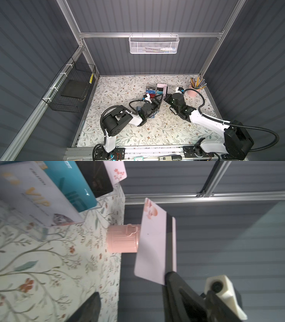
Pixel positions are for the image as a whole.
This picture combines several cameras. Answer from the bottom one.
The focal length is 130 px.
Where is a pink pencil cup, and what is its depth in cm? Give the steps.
Position in the image: (122, 239)
Edges: (123, 225), (124, 252)
Apparent span = √((124 − 123)² + (252 − 225)²) = 27 px
True span ≈ 8.6 cm
Depth = focal length × true span / apparent span = 130 × 8.6 / 27 = 41.4 cm
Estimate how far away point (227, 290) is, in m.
0.18
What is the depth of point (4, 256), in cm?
13.7
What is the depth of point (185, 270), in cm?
60.5
